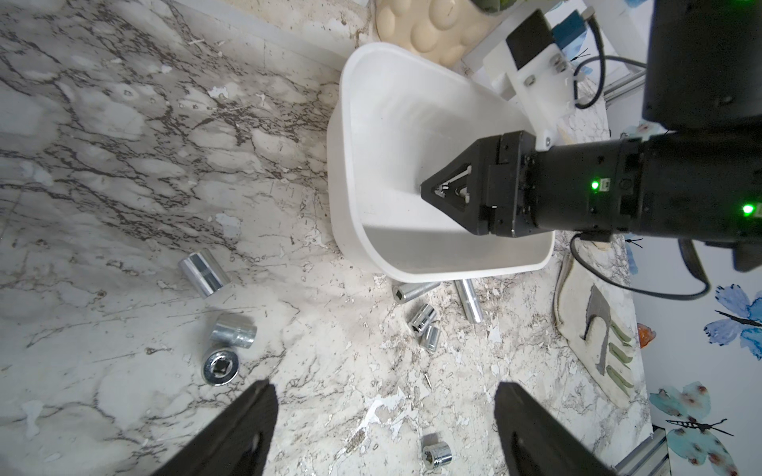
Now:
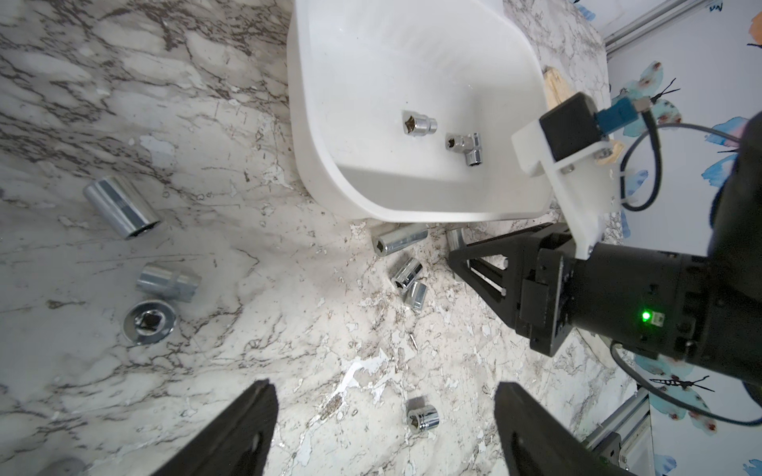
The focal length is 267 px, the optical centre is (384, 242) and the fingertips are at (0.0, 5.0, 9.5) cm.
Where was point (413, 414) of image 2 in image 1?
[427, 450]
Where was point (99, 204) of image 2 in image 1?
[190, 273]
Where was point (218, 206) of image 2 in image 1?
[270, 266]
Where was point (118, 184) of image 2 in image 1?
[203, 256]
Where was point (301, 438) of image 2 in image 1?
[329, 469]
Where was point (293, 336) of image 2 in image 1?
[325, 376]
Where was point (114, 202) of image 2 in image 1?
[199, 270]
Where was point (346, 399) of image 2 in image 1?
[368, 434]
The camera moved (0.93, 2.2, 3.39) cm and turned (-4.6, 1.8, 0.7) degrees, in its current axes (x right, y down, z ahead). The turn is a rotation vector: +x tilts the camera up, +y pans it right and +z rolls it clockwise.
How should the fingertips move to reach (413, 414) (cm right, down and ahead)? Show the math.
In image 1: (427, 450)
Lens distortion: small
With the camera's turn undone = (427, 450) rotated by (4.6, -1.8, -0.7) degrees = (419, 416)
Parallax in x = 419 - 413 = 6 px, too small to triangulate
Depth: about 21.8 cm
Right of the camera: about 2.4 cm
Down from the camera: about 13.1 cm
From the fingertips = (right, down, depth) - fingertips = (2.4, 13.1, 21.8) - (0.0, 5.0, 9.5) = (2.4, 8.1, 12.3) cm
Is that point where the fingertips would close? no
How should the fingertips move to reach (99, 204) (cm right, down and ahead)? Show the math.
In image 1: (190, 273)
Lens distortion: small
With the camera's turn undone = (190, 273) rotated by (4.6, -1.8, -0.7) degrees = (178, 254)
Parallax in x = 178 - 99 = 79 px
Pixels from centre = 178 - 384 = -206 px
Depth = (focal length * move right - pixels from centre * move ahead) / parallax = (267 * 0.93 - (-206) * 3.39) / 79 = (248.31 - (-698.34)) / 79 = 946.65 / 79 = 12.0 cm
Right of the camera = (x - centre x) * depth / focal length = (99 - 384) * 12.0 / 267 = -12.8 cm
Down from the camera = (y - centre y) * depth / focal length = (204 - 242) * 12.0 / 267 = -1.7 cm
From the fingertips = (right, down, depth) - fingertips = (-12.8, -1.7, 12.0) - (0.0, 5.0, 9.5) = (-12.8, -6.7, 2.5) cm
Is that point where the fingertips would close? no
